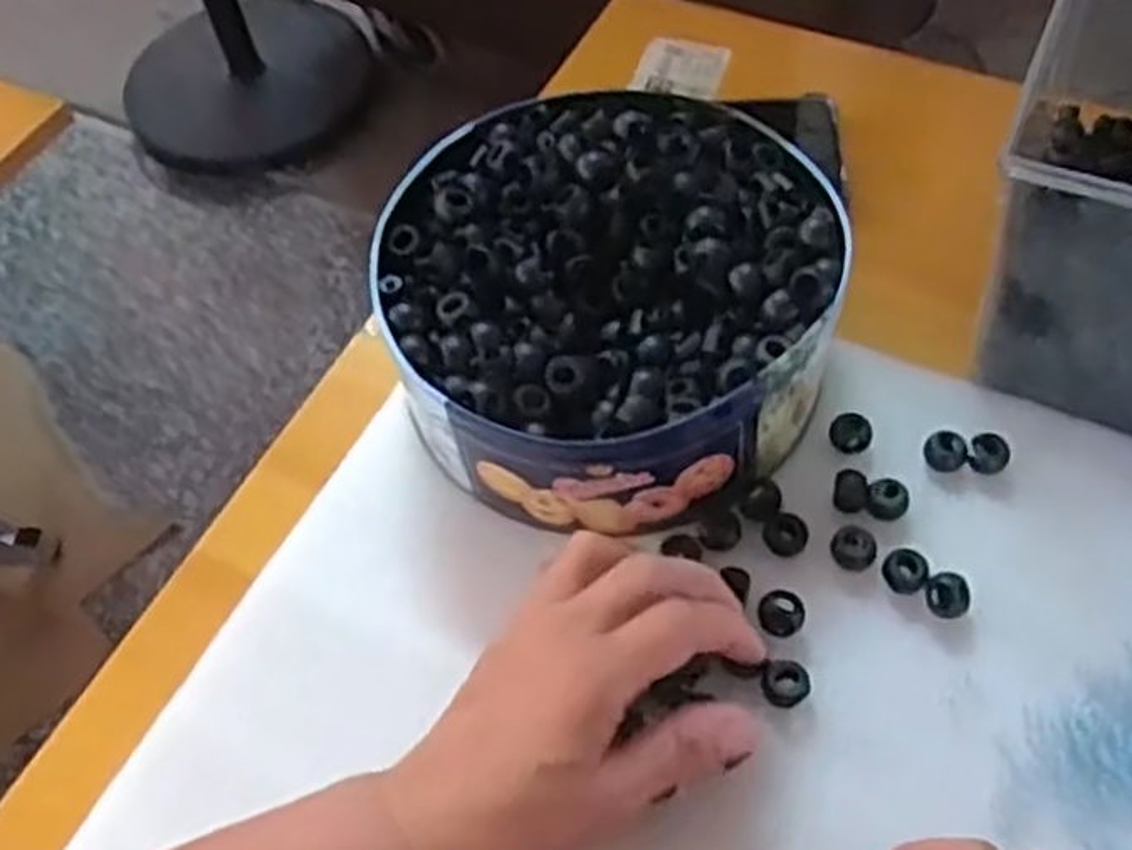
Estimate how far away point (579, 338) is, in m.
0.448
